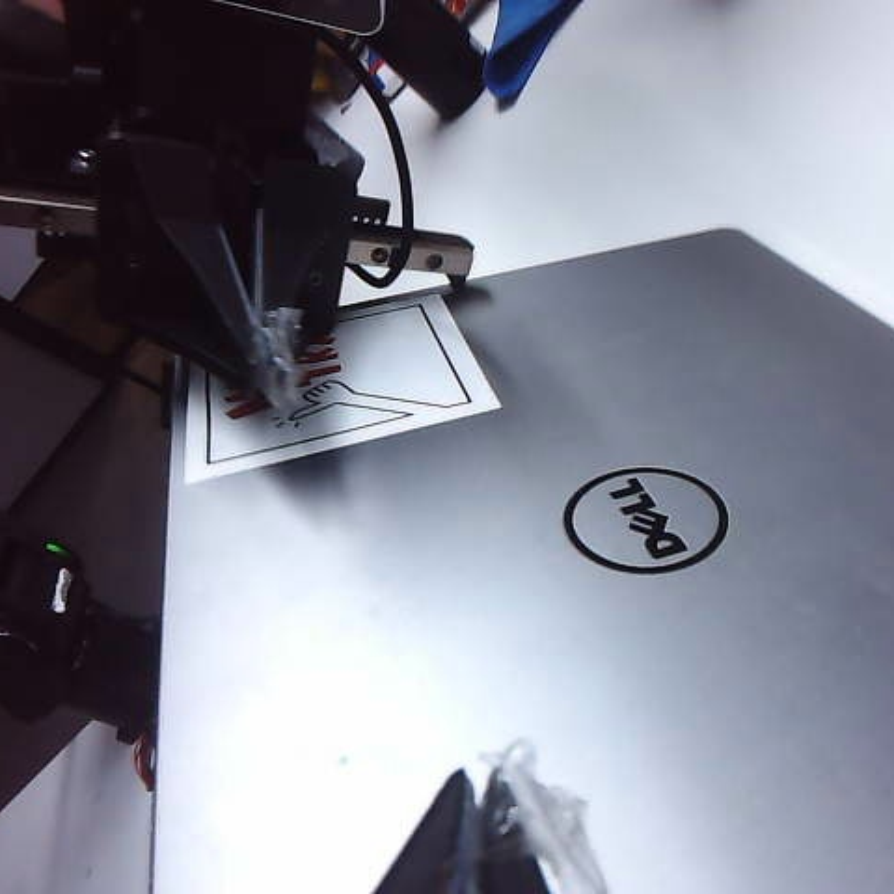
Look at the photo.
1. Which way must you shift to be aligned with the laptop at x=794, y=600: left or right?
Right
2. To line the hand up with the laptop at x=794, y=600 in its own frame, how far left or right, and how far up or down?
Right by 6.4 centimeters, then down by 5.8 centimeters
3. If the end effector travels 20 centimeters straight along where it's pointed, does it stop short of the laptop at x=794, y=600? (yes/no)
No
